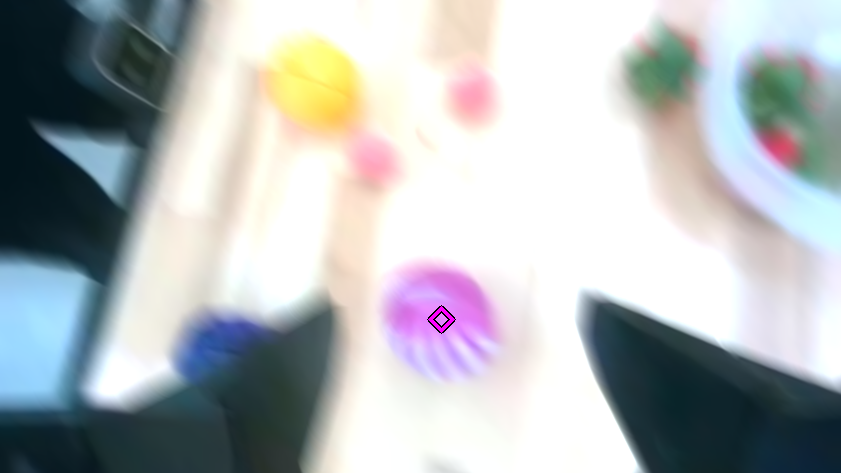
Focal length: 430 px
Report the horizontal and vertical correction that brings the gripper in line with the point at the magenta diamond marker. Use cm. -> left 0.3, then down 4.4
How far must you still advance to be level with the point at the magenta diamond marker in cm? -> 7.0
